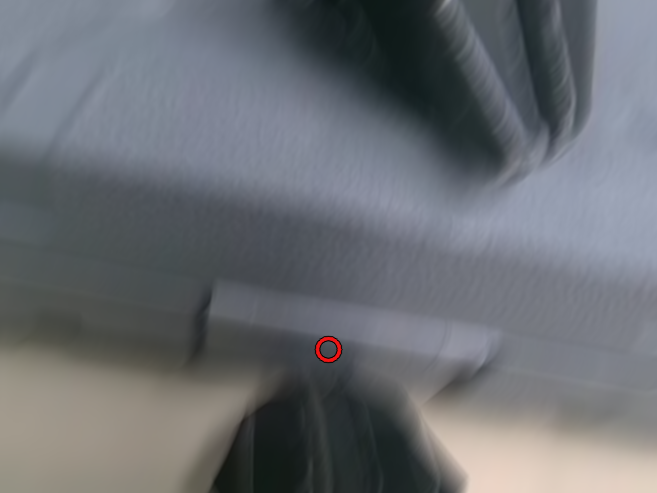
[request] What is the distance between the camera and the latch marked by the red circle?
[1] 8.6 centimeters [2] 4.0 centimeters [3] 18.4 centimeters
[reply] 1
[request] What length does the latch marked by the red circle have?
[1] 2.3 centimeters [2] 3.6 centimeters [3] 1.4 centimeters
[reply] 2
